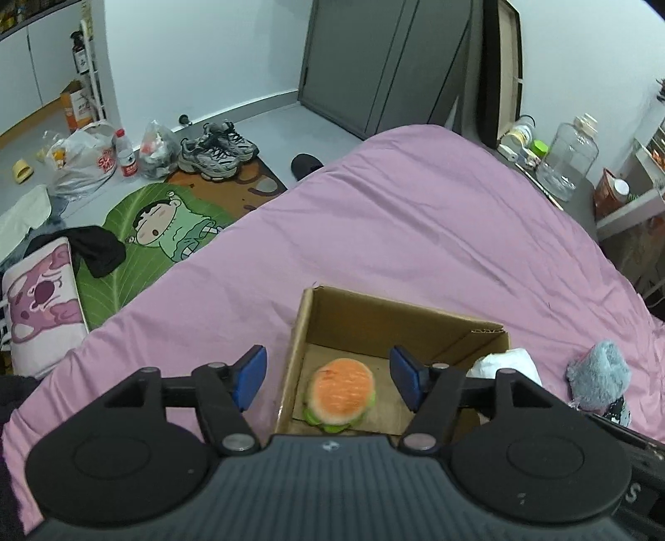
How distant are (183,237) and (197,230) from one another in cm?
4.8

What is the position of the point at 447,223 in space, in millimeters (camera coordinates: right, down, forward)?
(158, -73, 389)

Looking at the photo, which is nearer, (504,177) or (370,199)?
(370,199)

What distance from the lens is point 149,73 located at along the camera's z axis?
774 mm

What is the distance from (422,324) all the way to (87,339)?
0.31m

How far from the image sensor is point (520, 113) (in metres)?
0.79

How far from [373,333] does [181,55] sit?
1183 mm

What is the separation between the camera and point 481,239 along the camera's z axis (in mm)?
385

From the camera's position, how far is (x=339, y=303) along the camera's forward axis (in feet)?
0.71

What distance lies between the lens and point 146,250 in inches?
32.22

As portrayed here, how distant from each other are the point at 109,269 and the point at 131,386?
35.09 inches

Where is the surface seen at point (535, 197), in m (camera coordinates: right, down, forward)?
(0.388, -0.152, 0.473)

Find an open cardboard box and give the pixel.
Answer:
(399, 316)

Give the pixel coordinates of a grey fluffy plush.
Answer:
[599,375]

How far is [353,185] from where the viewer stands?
0.40 m

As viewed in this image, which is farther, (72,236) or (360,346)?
(72,236)

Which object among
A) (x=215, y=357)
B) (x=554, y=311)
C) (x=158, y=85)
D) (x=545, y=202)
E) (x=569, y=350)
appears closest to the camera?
(x=215, y=357)

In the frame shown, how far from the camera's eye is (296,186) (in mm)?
396

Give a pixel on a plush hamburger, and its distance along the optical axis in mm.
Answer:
(341,389), 224 mm

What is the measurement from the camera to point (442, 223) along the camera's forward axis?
387mm
